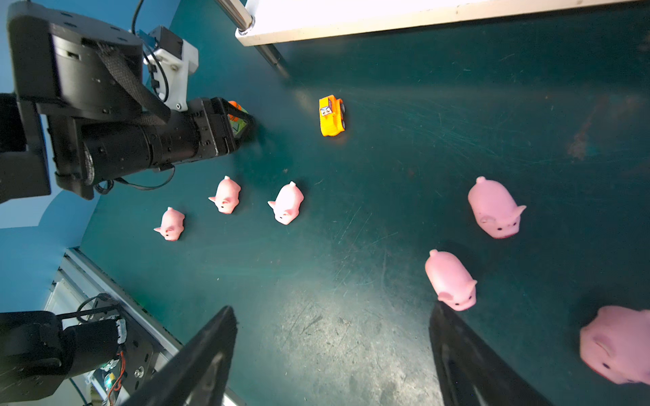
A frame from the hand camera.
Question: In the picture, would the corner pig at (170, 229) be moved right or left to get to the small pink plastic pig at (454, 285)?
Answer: right

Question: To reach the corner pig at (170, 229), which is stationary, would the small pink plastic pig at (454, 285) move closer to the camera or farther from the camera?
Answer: farther

